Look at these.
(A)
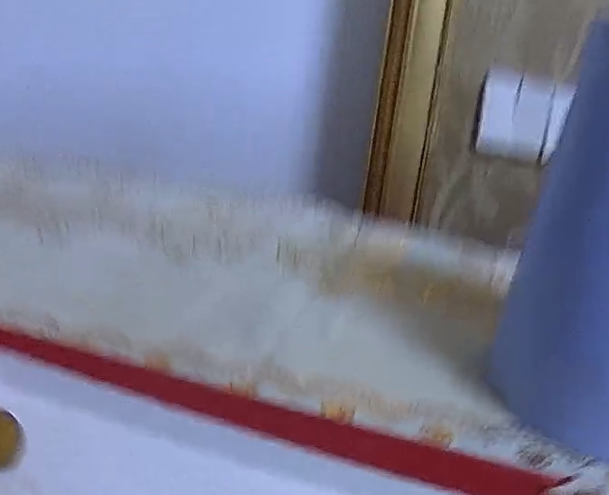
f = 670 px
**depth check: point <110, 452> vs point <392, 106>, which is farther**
That would be point <392, 106>.

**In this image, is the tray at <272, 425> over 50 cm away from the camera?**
no

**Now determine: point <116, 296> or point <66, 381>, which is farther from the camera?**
Point <116, 296> is the farther one.

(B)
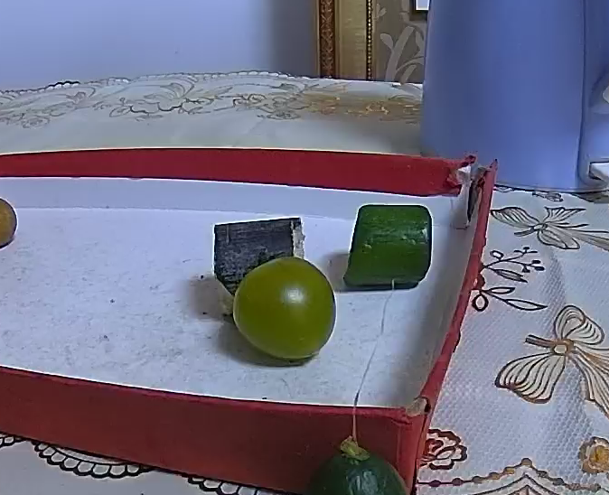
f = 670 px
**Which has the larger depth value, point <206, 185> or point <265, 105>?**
Point <265, 105>, I'd say.

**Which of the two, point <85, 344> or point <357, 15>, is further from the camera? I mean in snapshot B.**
That would be point <357, 15>.

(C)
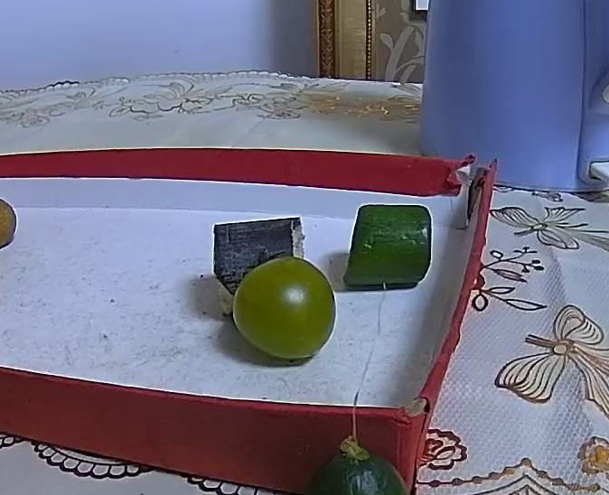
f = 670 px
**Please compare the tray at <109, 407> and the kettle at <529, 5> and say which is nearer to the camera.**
The tray sits closer.

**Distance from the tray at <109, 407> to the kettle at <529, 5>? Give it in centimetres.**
Around 30.8 cm.

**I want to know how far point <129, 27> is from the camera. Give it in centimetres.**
Point <129, 27> sits about 101.7 cm away.

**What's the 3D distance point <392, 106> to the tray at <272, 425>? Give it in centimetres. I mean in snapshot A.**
Estimated: 61.7 cm.

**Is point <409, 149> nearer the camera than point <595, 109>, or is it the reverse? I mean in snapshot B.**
Going with point <595, 109>.

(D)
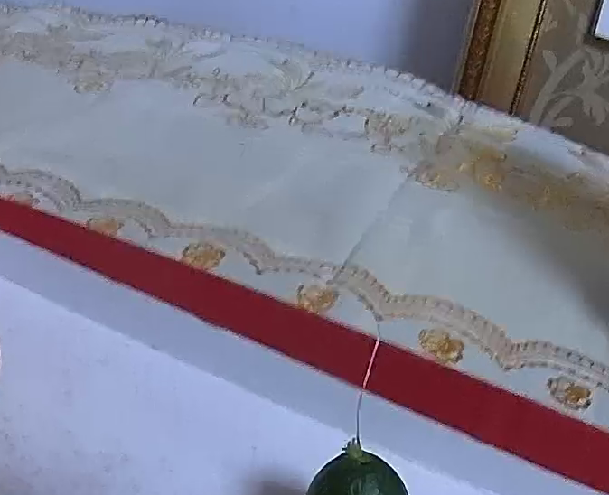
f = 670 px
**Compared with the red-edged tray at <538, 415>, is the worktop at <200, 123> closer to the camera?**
no

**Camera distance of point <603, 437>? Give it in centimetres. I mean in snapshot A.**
It's about 31.9 cm away.

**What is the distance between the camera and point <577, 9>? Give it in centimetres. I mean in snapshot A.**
The depth is 77.6 cm.

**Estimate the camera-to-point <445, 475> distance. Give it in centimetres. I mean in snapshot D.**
I'd estimate 19.1 cm.

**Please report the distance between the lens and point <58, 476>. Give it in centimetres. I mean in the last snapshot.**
About 17.6 cm from the camera.

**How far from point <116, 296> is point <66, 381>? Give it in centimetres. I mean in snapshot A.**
My estimate is 13.5 cm.

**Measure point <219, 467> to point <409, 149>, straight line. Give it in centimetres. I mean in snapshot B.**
It comes to 32.3 cm.

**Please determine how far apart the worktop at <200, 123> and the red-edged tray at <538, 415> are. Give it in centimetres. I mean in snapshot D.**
Best guess: 28.8 cm.

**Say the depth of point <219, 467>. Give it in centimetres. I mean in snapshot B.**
Maybe 17.8 cm.

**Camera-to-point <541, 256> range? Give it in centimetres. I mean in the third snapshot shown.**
Estimated at 30.3 cm.

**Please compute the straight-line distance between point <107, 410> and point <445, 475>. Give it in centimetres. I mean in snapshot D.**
That's roughly 10.6 cm.

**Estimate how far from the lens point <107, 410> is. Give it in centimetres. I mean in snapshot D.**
Close to 20.1 cm.

